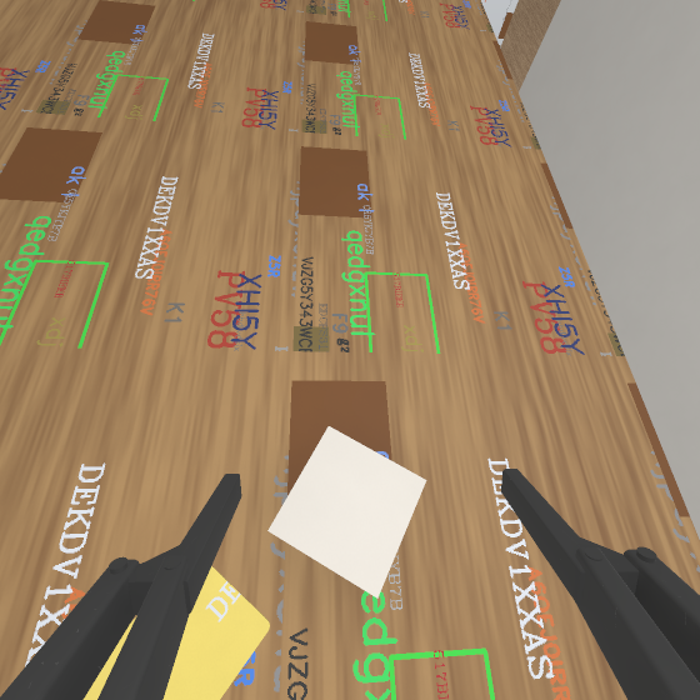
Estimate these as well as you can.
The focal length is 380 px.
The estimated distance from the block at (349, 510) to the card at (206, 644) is ten centimetres.
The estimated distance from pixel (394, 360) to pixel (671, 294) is forty-three centimetres.
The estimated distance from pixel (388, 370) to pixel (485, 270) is twelve centimetres.
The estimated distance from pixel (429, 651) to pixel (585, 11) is ninety-one centimetres.
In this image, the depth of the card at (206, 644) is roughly eighteen centimetres.
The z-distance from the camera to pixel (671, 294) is forty-eight centimetres.
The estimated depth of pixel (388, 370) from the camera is twenty-six centimetres.
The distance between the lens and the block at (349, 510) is seventeen centimetres.
